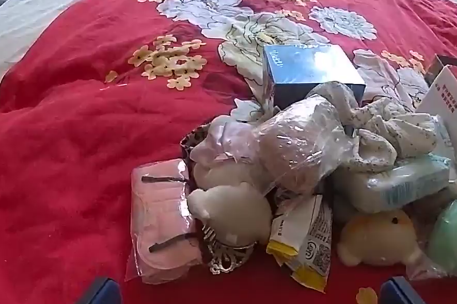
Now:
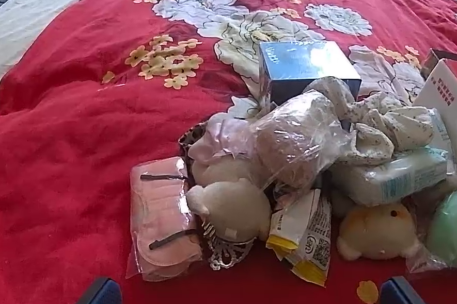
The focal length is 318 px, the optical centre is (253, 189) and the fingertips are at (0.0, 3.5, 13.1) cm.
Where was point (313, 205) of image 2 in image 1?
[314, 211]
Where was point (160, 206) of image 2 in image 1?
[161, 209]
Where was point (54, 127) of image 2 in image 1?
[56, 125]
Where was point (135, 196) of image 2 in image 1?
[136, 198]
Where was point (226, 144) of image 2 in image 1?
[228, 147]
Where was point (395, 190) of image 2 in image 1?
[397, 197]
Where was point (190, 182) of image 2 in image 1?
[192, 185]
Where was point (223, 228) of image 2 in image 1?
[223, 232]
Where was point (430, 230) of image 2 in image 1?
[431, 238]
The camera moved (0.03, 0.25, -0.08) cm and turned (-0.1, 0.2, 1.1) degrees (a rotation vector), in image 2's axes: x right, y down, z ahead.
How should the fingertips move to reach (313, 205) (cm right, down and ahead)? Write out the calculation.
In image 1: (314, 211)
Lens distortion: small
Corrected for the turn = (314, 211) rotated by (0.1, -0.2, -1.1) degrees = (313, 209)
Disparity in y = 209 - 205 = 4 px, too small to triangulate
Depth by eye ≈ 19.6 cm
Right of the camera = (x - centre x) × depth / focal length = (313 - 253) × 19.6 / 318 = 3.7 cm
Down from the camera = (y - centre y) × depth / focal length = (205 - 189) × 19.6 / 318 = 1.0 cm
Offset = (right, down, depth) - fingertips = (3.7, 1.0, 19.6) - (0.0, 3.5, 13.1) = (3.7, -2.5, 6.5) cm
Would closing now pinch that exact spot? no
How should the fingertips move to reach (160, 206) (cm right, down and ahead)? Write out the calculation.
In image 1: (161, 209)
Lens distortion: small
Corrected for the turn = (161, 209) rotated by (0.1, -0.2, -1.1) degrees = (160, 210)
Disparity in y = 210 - 206 = 4 px, too small to triangulate
Depth by eye ≈ 20.6 cm
Right of the camera ≈ -6.2 cm
Down from the camera ≈ 1.2 cm
Offset = (right, down, depth) - fingertips = (-6.2, 1.2, 20.6) - (0.0, 3.5, 13.1) = (-6.2, -2.3, 7.5) cm
Would closing now pinch that exact spot? no
